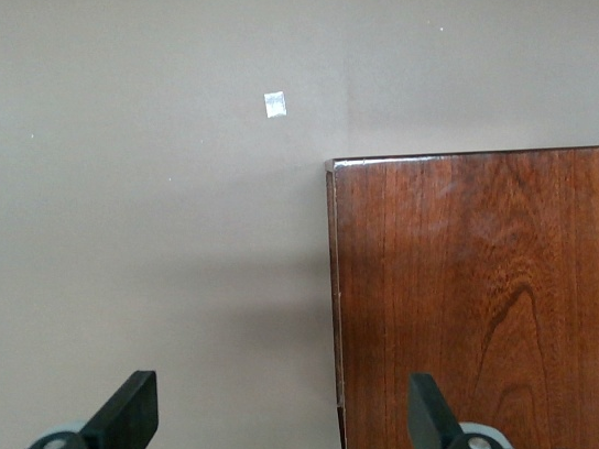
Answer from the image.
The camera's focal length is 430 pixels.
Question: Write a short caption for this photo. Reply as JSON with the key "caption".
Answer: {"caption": "A polished wooden surface beside a plain grey area with a small pale square on it"}

Question: Quick one: depth of the spot at (432, 408)? I need it in metres.
Answer: 0.121m

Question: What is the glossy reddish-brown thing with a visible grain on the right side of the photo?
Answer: a wooden panel or piece of furniture

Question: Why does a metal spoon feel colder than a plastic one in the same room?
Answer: Metal conducts heat away from your hand faster than plastic does.

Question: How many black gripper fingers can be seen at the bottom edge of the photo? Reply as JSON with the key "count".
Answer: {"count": 2}

Question: What is the depth value of the spot at (236, 120)? I need it in metres.
Answer: 0.538m

Question: I'd like the distance from the camera to the spot at (456, 192). I need it in metres.
Answer: 0.342m

Question: How far does the camera sit from the spot seen at (494, 305)? I need it in metres.
Answer: 0.354m

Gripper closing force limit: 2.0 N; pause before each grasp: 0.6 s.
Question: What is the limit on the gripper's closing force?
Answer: 2.0 N

